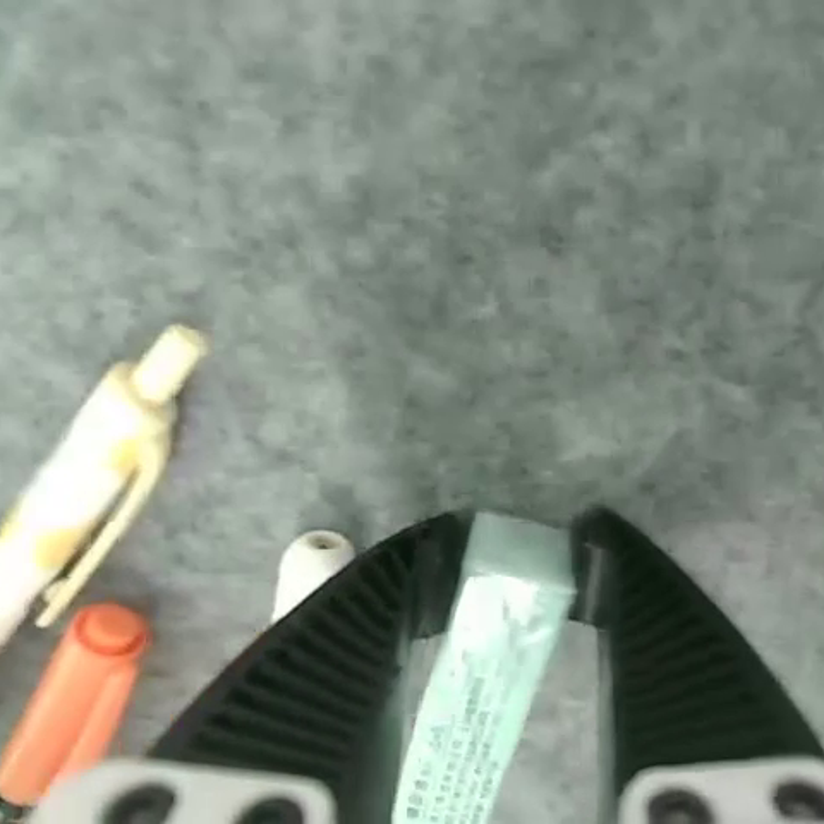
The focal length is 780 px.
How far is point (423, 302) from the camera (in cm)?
12.5
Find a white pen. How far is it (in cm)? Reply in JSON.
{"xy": [86, 496], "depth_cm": 13.8}
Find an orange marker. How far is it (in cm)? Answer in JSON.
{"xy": [67, 728], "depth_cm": 15.4}
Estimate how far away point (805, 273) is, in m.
0.12
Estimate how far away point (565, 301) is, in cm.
12.3
